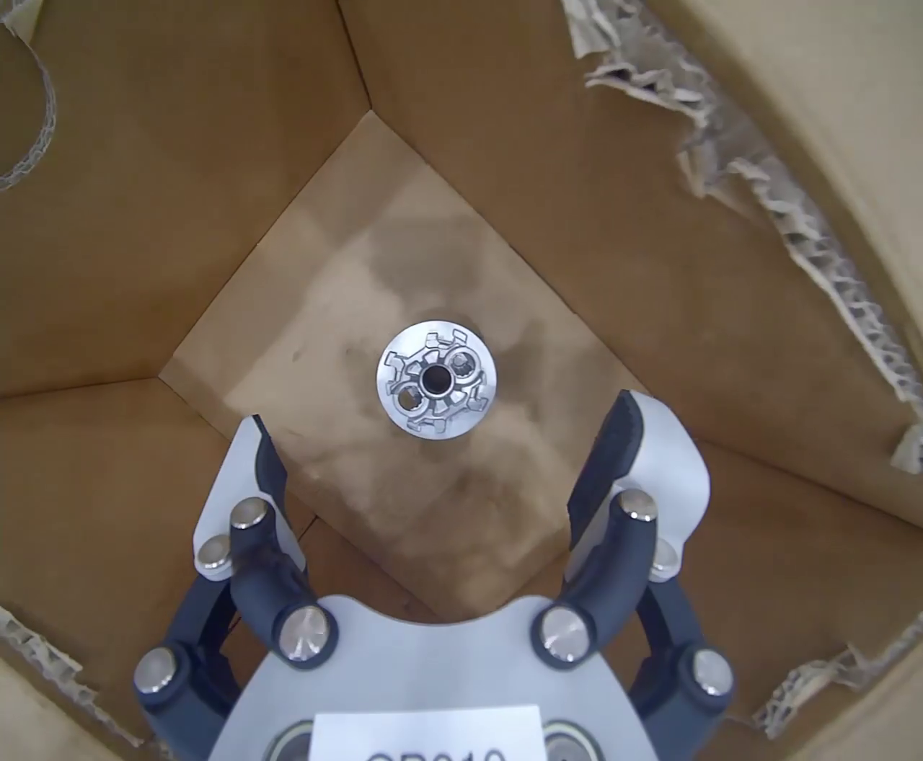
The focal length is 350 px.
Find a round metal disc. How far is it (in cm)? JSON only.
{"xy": [437, 373], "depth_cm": 17.1}
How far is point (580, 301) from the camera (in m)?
0.197
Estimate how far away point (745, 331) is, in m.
0.103
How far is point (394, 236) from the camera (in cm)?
21.2
